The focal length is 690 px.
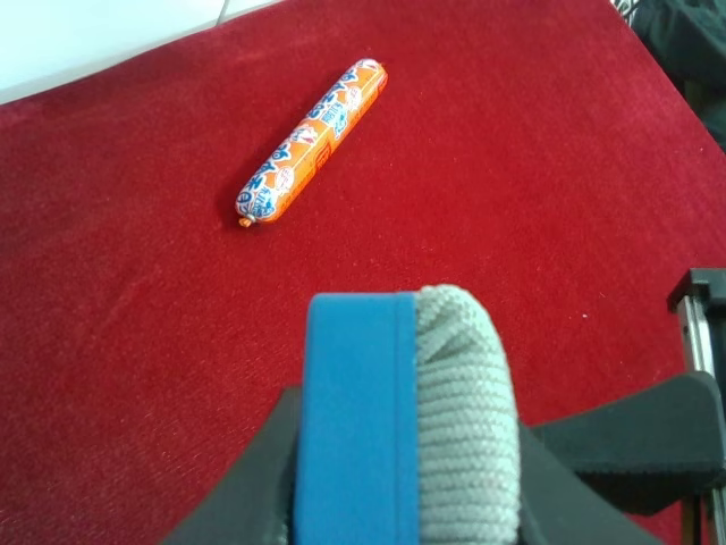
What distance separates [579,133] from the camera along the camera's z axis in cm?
61.1

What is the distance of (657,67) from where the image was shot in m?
0.718

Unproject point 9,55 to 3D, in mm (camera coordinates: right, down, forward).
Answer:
(-201, -123, 393)

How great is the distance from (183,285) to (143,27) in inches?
7.04

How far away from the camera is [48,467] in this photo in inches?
13.00

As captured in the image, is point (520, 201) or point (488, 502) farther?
point (520, 201)

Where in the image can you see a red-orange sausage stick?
(312,141)

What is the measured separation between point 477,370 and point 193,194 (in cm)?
36.1

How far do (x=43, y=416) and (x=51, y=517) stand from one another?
0.155 ft

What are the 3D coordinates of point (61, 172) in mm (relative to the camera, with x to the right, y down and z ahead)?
(-170, -57, 389)

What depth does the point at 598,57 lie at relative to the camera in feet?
2.199

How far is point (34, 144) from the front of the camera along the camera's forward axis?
0.389 metres

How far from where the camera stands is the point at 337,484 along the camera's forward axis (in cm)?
7.9

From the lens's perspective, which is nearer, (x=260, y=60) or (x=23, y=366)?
(x=23, y=366)

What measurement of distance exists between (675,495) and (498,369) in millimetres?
103

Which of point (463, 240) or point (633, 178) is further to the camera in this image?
point (633, 178)

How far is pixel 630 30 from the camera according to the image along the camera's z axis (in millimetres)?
721

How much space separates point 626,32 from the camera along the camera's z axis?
2.338 feet
